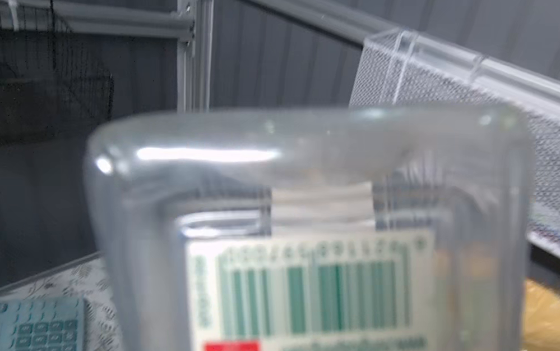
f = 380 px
The distance between the lens and the point at x=216, y=85 is 31.7 in.
The z-distance from the camera to the point at x=277, y=17 is 25.9 in.
Judging by eye, the point at x=260, y=95 is 28.5 in from the camera.
The Euclidean distance from the point at x=69, y=8 to the point at x=22, y=237 measures 14.1 in.
In the real scene, the point at x=46, y=153 and the point at x=499, y=56 are separated by 27.2 in, point to point.
Measured point to point, the point at x=277, y=17 and the point at x=216, y=85 are 8.0 in apart.
Measured from the camera, the farther of the point at x=46, y=153 and the point at x=499, y=56 is the point at x=46, y=153.
The point at x=22, y=237 has a depth from the camera of 28.2 in.
